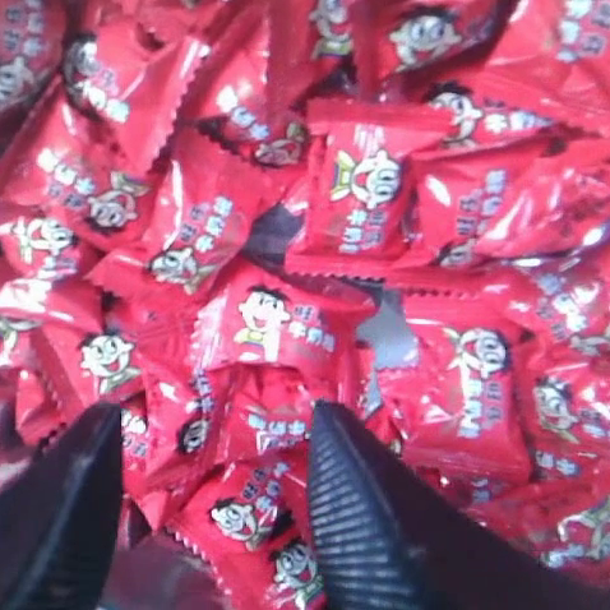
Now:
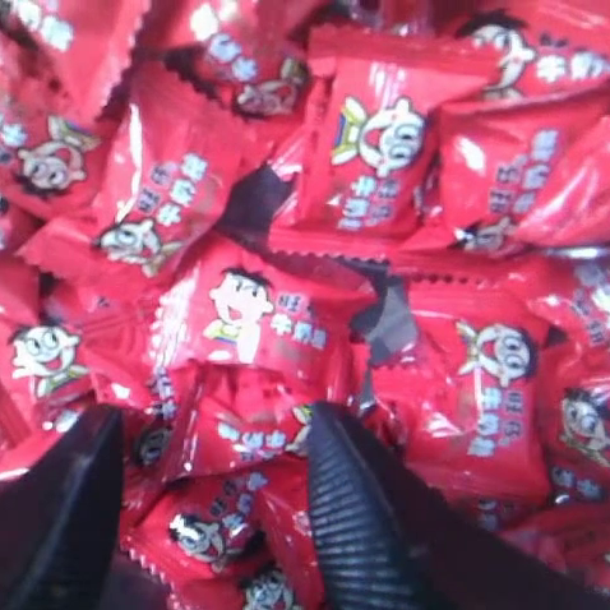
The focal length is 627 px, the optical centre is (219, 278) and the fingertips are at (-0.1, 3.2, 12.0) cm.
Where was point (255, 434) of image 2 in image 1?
[279, 423]
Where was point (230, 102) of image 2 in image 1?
[249, 156]
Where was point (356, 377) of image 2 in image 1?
[363, 377]
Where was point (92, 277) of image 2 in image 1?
[143, 295]
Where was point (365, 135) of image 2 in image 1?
[355, 178]
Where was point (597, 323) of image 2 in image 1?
[559, 324]
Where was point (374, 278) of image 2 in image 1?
[374, 294]
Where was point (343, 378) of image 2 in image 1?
[352, 377]
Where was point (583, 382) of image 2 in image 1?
[548, 371]
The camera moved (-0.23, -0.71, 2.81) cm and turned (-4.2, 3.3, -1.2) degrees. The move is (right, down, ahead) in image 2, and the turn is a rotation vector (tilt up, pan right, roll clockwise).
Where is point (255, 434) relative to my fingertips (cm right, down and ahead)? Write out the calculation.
Same point in image 1: (279, 423)
Lens distortion: small
With the camera's turn undone = (279, 423) rotated by (4.2, -3.3, 1.2) degrees = (240, 376)
Disparity in y = 376 - 434 = -58 px
Pixels from centre = 376 - 278 = 98 px
Depth = (focal length · move down - pixels from centre · move ahead) / disparity = (627 · (-0.71) - 98 · 2.81) / (-58) = (-445.17 - 275.38) / (-58) = -720.55 / (-58) = 12.4 cm
Right of the camera = (x - centre x) · depth / focal length = (255 - 219) · 12.4 / 627 = 0.7 cm
Down from the camera = (y - centre y) · depth / focal length = (434 - 278) · 12.4 / 627 = 3.1 cm
From the fingertips = (right, down, depth) - fingertips = (0.7, 3.1, 12.4) - (-0.1, 3.2, 12.0) = (0.8, -0.1, 0.4) cm
Is that point where the fingertips would close? yes
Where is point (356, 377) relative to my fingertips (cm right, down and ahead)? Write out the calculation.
Same point in image 1: (363, 377)
Lens distortion: small
With the camera's turn undone = (363, 377) rotated by (4.2, -3.3, 1.2) degrees = (323, 332)
Disparity in y = 332 - 377 = -45 px
Pixels from centre = 332 - 278 = 54 px
Depth = (focal length · move down - pixels from centre · move ahead) / disparity = (627 · (-0.71) - 54 · 2.81) / (-45) = (-445.17 - 151.74) / (-45) = -596.91 / (-45) = 13.3 cm
Right of the camera = (x - centre x) · depth / focal length = (356 - 219) · 13.3 / 627 = 2.9 cm
Down from the camera = (y - centre y) · depth / focal length = (377 - 278) · 13.3 / 627 = 2.1 cm
From the fingertips = (right, down, depth) - fingertips = (2.9, 2.1, 13.3) - (-0.1, 3.2, 12.0) = (3.0, -1.1, 1.3) cm
Is that point where the fingertips would close? no
